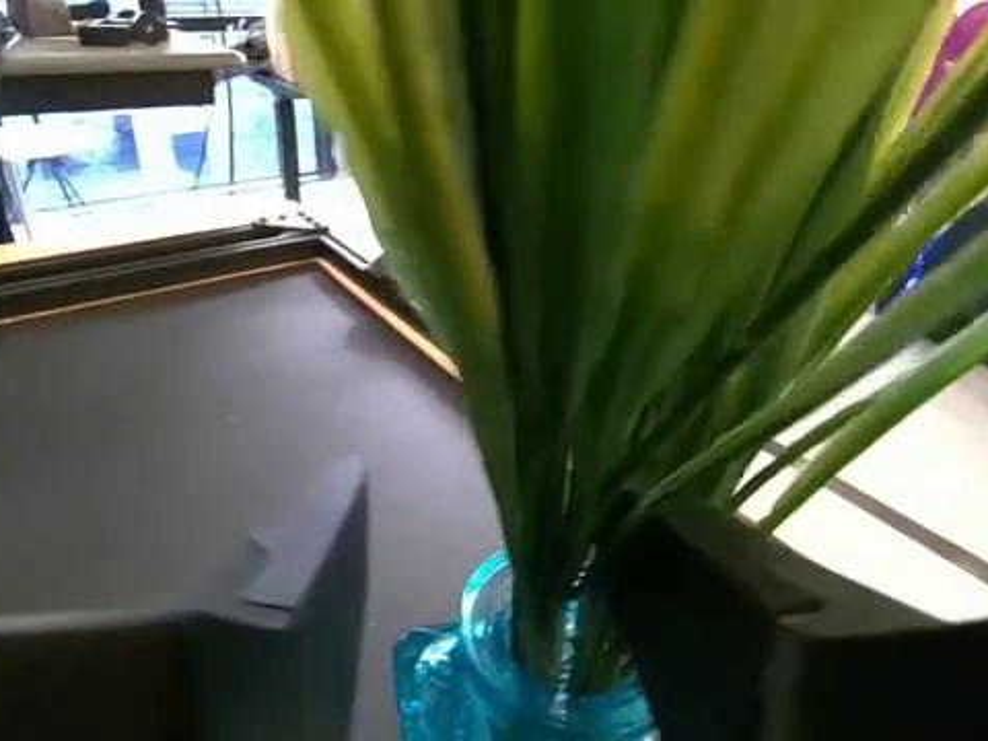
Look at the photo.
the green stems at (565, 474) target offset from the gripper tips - 0.5 cm right, then 1.2 cm up, then 1.9 cm back.
